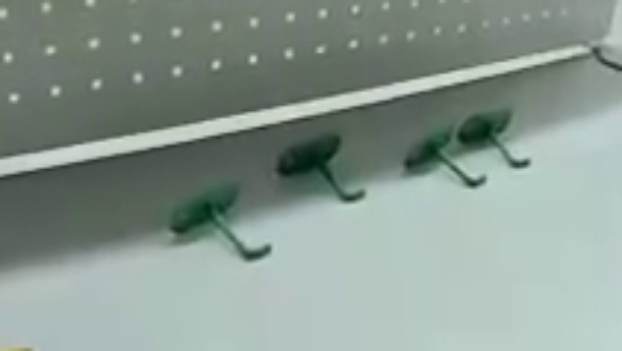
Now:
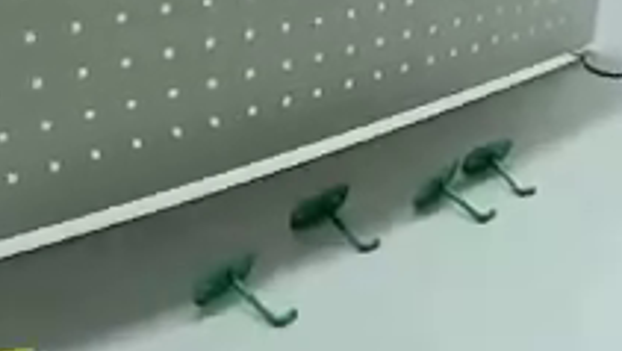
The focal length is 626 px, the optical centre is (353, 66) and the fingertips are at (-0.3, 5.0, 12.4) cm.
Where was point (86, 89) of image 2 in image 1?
[93, 18]
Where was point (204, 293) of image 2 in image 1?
[182, 221]
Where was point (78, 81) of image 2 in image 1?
[85, 9]
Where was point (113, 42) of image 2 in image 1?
out of view
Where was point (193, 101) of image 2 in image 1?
[195, 42]
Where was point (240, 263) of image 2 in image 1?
[221, 197]
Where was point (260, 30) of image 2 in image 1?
out of view
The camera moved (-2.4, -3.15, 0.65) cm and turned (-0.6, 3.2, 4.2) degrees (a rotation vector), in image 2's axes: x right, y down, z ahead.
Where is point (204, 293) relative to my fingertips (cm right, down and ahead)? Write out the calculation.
Same point in image 1: (182, 221)
Lens distortion: too large to triangulate
Estimated depth ≈ 30.1 cm
Right of the camera ≈ -7.7 cm
Down from the camera ≈ 11.7 cm
From the fingertips = (right, down, depth) − fingertips = (-7.7, 11.7, 30.1) − (-0.3, 5.0, 12.4) = (-7.4, 6.7, 17.7) cm
Is that point where the fingertips would close? no
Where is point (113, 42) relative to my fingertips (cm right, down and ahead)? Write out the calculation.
Same point in image 1: out of view, so can't triangulate
Estimated depth ≈ 32.1 cm
Right of the camera ≈ -13.0 cm
Down from the camera ≈ -1.3 cm
From the fingertips = (right, down, depth) − fingertips = (-13.0, -1.3, 32.1) − (-0.3, 5.0, 12.4) = (-12.7, -6.3, 19.7) cm
Is that point where the fingertips would close? no
